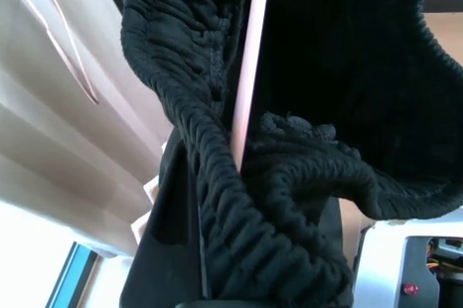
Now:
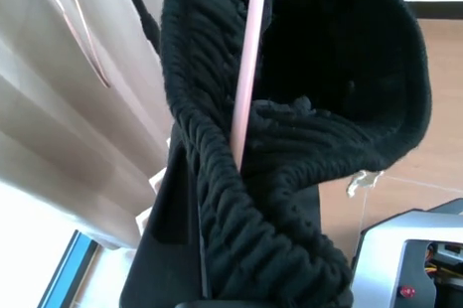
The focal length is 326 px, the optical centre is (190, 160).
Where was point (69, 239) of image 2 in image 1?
[68, 250]
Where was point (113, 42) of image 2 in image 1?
[102, 52]
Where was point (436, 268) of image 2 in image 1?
[438, 263]
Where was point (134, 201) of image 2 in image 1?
[130, 210]
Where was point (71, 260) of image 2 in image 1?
[72, 269]
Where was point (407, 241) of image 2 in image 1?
[408, 238]
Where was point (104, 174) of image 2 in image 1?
[100, 185]
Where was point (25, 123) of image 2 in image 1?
[16, 140]
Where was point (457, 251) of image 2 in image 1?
[458, 245]
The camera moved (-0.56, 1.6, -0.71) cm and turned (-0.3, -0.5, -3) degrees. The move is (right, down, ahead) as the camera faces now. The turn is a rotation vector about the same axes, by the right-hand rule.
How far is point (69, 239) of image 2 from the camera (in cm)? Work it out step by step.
Same point in image 1: (68, 250)
Lens distortion: small
Corrected for the turn = (68, 250) rotated by (0.3, 0.5, 3) degrees = (67, 241)
Parallax in x = 67 - 69 = -2 px, too small to triangulate
Depth ~ 139.7 cm
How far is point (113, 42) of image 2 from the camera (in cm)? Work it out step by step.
Same point in image 1: (102, 52)
Lens distortion: small
Corrected for the turn = (102, 52) rotated by (0.3, 0.5, 3) degrees = (111, 46)
Parallax in y = 46 - 42 = 4 px, too small to triangulate
Depth ~ 101.5 cm
